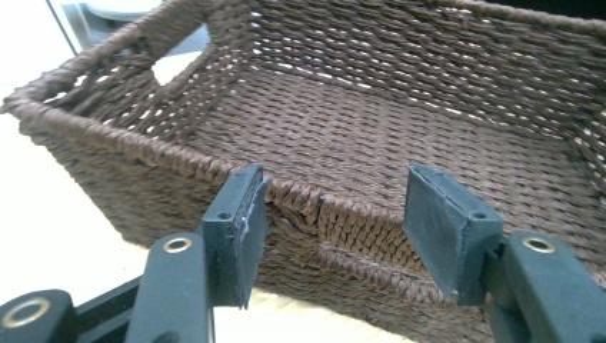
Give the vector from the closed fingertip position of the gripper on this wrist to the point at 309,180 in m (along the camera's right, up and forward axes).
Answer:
(-0.004, -0.002, 0.152)

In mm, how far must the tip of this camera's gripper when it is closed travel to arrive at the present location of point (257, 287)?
130

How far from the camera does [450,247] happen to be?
0.075 meters

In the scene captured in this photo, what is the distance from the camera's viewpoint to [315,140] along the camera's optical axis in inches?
11.69

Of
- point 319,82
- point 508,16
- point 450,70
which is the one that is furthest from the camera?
point 319,82

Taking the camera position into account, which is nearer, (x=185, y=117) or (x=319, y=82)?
(x=185, y=117)

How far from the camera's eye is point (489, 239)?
0.231ft

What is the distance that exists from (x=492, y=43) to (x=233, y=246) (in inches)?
12.85

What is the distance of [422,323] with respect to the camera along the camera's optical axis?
0.590 feet

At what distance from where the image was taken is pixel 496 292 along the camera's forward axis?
6.7 centimetres

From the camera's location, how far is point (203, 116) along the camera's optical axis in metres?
0.302

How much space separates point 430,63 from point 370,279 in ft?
0.813

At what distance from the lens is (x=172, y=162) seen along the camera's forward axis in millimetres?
139

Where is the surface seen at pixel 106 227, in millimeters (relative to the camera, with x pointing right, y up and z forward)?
(-148, -43, 233)

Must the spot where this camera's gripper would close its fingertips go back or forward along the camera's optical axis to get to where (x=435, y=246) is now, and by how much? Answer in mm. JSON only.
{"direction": "back", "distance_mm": 30}

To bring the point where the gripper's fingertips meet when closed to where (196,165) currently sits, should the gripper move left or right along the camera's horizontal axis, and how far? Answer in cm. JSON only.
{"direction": "left", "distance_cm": 5.6}

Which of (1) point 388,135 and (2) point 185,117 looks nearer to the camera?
(2) point 185,117

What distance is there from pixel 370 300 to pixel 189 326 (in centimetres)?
15.5

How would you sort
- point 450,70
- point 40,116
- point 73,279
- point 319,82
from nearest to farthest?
point 40,116, point 73,279, point 450,70, point 319,82

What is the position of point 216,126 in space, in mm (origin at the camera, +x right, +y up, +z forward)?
(-83, 43, 300)

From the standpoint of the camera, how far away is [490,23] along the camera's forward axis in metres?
0.283

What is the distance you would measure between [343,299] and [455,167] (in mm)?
172

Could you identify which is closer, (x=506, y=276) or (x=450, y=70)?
(x=506, y=276)

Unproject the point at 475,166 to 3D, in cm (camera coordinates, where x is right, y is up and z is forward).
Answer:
(16.3, 0.4, 28.9)

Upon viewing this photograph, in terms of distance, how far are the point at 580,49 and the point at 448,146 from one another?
5.37 inches

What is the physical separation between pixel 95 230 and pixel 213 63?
0.607 feet

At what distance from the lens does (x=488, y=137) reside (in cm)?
31.6
